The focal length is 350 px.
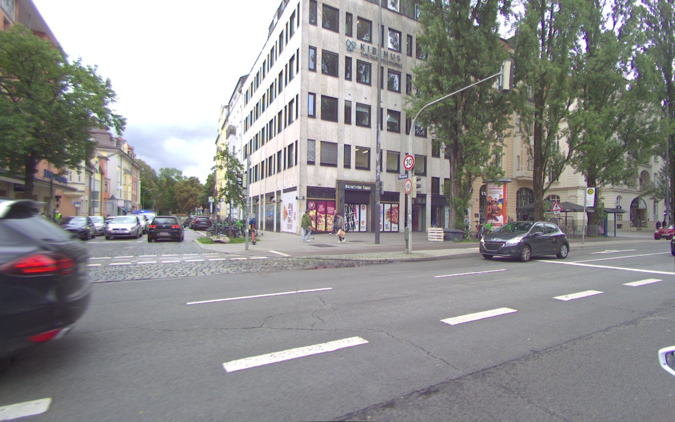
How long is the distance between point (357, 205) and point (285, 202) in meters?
5.74

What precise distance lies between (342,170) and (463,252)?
14.3 meters

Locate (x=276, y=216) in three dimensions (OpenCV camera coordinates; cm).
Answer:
(-563, 26, 3055)

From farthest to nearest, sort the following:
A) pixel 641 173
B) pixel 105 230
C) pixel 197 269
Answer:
pixel 641 173
pixel 197 269
pixel 105 230

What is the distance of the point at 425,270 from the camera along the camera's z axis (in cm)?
971

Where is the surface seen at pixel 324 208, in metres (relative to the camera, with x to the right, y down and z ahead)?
(-1.18, -0.34, 26.00)

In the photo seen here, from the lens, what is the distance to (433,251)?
1419 cm

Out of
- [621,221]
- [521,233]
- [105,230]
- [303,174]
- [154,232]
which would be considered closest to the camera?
[105,230]

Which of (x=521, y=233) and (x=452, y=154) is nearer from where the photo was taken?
(x=521, y=233)

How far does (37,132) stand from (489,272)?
1864 centimetres

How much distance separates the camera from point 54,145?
17.9 m

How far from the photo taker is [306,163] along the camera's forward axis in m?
25.2

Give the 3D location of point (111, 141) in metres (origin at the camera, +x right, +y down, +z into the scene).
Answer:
(-49.06, -14.95, 74.39)

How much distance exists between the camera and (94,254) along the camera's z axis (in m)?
3.22

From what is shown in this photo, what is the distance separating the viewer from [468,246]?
54.2 ft

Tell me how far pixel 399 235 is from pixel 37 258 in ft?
69.3

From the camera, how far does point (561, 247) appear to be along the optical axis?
1382 cm

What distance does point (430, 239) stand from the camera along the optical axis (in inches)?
809

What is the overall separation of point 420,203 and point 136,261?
96.7 ft

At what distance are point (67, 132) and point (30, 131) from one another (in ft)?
4.61

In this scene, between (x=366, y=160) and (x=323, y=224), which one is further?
(x=366, y=160)

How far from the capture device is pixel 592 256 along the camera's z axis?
13562 millimetres

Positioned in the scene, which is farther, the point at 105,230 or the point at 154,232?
the point at 154,232
